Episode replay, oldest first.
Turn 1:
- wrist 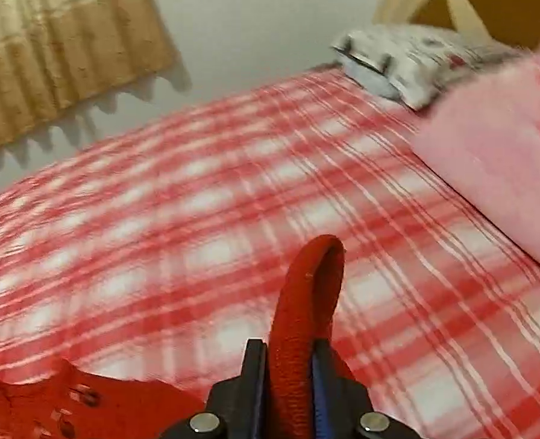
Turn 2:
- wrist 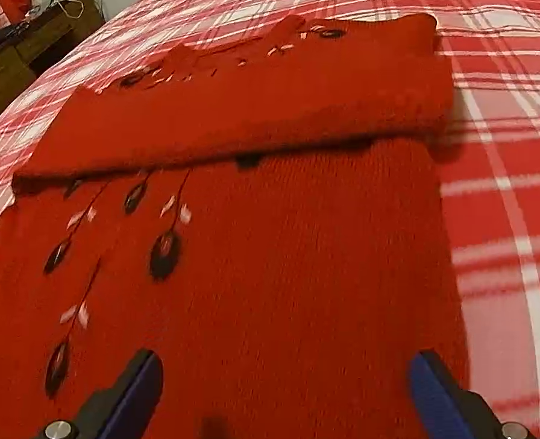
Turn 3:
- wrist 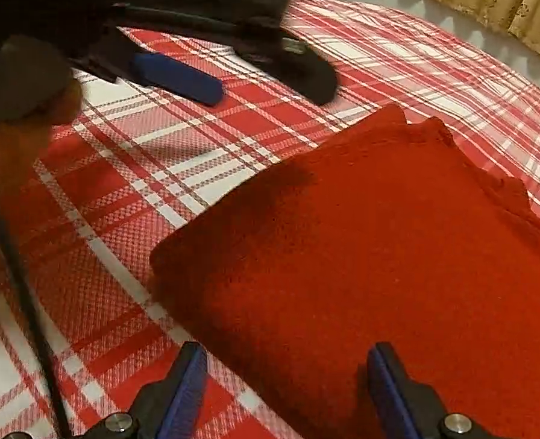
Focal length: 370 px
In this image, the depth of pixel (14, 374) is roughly 9.6 centimeters.
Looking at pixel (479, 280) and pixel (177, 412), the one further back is pixel (479, 280).
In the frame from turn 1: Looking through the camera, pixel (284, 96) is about 116.8 centimeters away.
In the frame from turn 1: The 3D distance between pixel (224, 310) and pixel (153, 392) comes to 13.5 centimeters.
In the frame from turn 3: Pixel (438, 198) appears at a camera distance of 20.4 centimeters.
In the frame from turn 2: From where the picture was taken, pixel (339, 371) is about 12.6 centimeters away.
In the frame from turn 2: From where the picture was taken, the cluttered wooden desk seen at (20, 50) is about 154.0 centimeters away.
